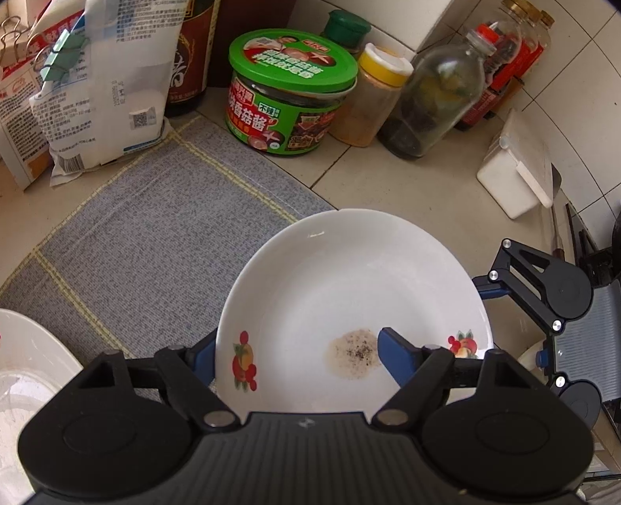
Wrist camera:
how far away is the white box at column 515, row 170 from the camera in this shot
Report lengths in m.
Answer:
Around 0.297 m.
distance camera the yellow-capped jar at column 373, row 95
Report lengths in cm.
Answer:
Around 23.3 cm.
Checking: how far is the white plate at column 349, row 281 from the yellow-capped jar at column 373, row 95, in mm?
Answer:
Around 170 mm.
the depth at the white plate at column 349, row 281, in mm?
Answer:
Around 178 mm.
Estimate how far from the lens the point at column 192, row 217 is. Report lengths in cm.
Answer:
Around 19.1 cm.
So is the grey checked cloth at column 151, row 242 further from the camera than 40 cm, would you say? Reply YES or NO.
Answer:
NO.
